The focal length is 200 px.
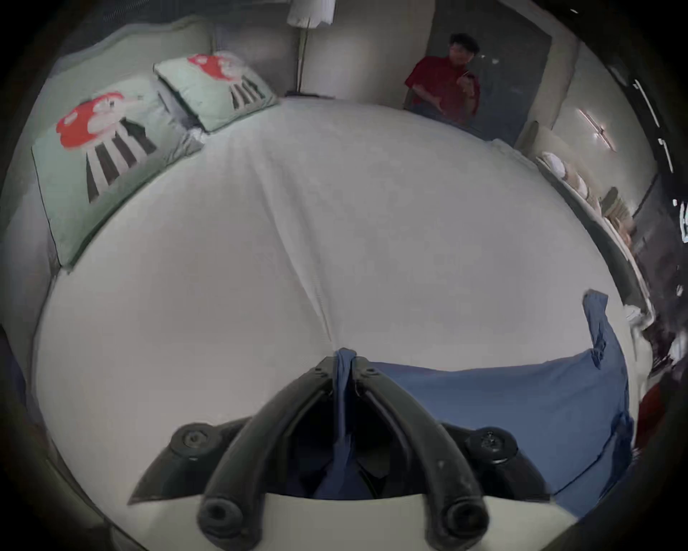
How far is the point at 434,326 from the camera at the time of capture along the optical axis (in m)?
0.17

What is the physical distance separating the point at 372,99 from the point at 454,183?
2.21m

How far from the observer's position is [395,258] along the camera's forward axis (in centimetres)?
21.0

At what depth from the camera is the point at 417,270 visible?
20.5cm

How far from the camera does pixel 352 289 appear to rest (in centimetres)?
18.4

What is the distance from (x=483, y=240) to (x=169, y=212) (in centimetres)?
46.5

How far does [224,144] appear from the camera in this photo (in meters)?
0.36

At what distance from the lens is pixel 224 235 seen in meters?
0.20

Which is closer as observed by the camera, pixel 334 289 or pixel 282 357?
pixel 282 357

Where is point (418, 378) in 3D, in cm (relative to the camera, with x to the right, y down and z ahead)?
(6.0, 8.3, 14.5)

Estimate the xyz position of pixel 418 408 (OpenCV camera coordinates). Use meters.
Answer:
(0.029, 0.051, 0.065)

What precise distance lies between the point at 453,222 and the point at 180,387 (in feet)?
1.21

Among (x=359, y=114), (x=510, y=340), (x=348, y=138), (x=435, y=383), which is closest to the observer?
(x=435, y=383)

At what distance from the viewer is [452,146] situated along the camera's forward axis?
523mm

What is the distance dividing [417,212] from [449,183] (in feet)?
0.52

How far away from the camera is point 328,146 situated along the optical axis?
363mm

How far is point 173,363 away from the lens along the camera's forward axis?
0.410ft

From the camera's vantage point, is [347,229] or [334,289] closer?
[334,289]

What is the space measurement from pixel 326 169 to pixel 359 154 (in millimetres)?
97

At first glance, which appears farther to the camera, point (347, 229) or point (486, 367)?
point (347, 229)

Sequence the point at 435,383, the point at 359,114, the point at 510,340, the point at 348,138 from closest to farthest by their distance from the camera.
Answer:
the point at 435,383 < the point at 510,340 < the point at 348,138 < the point at 359,114

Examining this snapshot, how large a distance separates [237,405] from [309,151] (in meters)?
0.40

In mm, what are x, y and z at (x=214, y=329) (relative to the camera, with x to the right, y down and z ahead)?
(-110, 45, 148)
